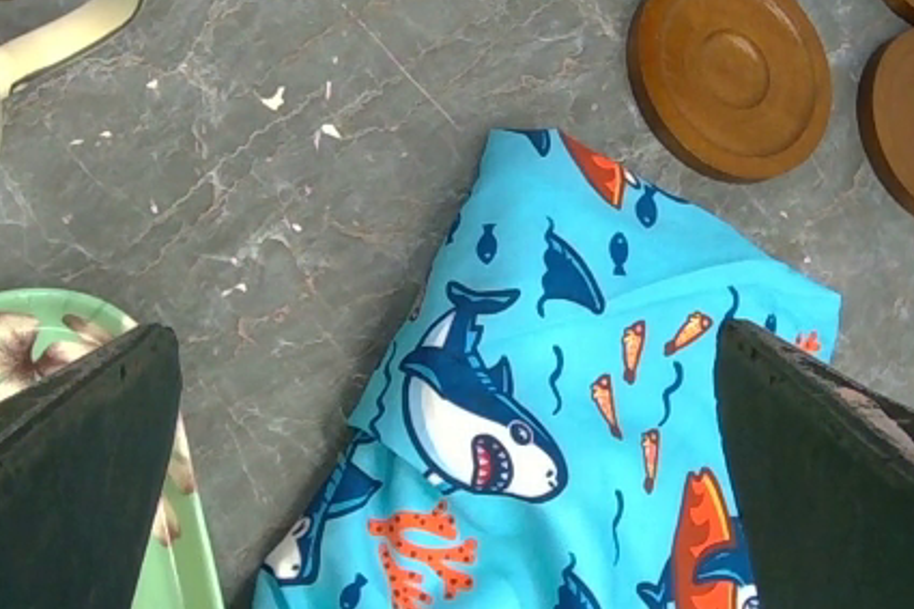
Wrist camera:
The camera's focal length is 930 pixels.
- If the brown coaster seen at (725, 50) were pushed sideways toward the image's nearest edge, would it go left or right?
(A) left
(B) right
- (B)
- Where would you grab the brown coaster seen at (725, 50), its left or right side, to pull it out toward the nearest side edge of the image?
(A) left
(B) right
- (B)
